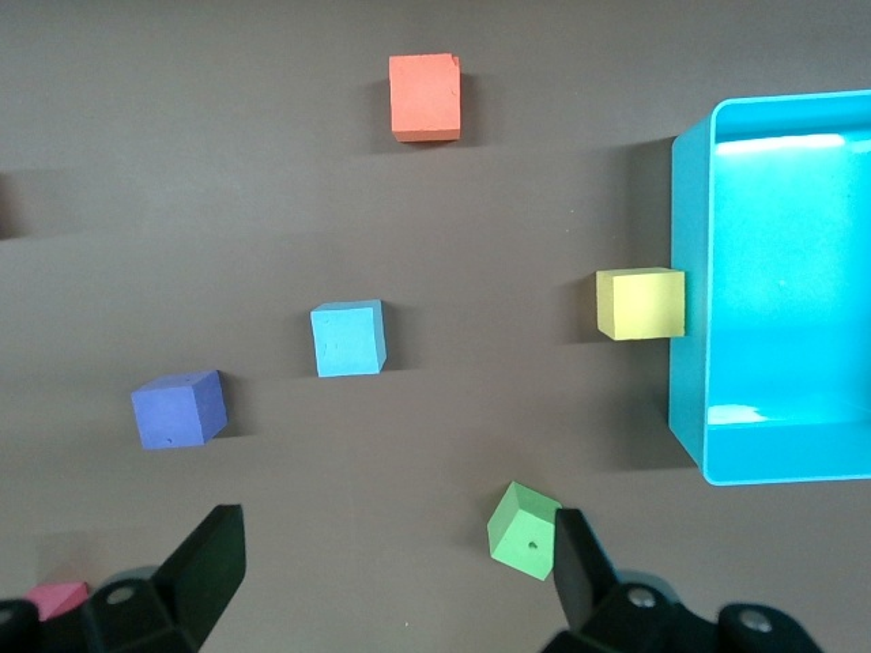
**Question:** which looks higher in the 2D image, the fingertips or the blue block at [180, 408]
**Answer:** the blue block at [180, 408]

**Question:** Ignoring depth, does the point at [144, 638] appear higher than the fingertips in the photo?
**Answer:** no

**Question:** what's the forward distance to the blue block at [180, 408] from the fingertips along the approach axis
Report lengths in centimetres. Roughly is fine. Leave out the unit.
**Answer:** 34

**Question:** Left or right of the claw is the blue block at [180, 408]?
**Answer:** left

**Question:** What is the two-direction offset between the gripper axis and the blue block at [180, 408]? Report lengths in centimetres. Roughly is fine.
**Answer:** left 24; down 6

